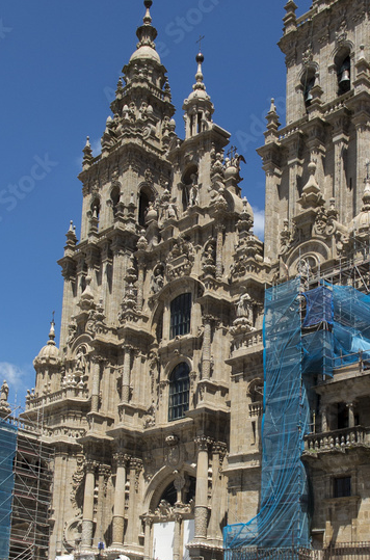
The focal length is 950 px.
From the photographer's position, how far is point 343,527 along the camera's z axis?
3978 cm

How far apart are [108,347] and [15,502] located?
1198 cm

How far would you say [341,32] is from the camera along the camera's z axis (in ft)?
202

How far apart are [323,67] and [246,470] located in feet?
92.0

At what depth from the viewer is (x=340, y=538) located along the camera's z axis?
39.6 meters

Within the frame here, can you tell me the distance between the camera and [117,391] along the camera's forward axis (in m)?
65.1

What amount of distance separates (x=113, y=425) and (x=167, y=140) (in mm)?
26789

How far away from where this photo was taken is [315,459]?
41477 millimetres

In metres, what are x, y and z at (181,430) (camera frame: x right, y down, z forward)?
(-0.21, 9.20, 58.27)

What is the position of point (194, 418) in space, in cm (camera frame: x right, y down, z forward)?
(58, 796, 5493)

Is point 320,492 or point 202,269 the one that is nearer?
point 320,492

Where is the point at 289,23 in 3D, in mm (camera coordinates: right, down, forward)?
(7292, -17930, 65763)

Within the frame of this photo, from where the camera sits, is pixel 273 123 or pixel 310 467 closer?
pixel 310 467

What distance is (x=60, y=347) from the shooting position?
242 feet

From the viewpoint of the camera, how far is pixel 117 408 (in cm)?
6191

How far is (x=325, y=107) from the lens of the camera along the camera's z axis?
59.8m

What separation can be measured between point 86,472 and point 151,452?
191 inches

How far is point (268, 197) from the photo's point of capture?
200 ft

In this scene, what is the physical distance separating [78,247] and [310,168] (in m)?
25.0

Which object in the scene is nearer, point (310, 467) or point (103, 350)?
point (310, 467)

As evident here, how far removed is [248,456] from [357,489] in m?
9.60
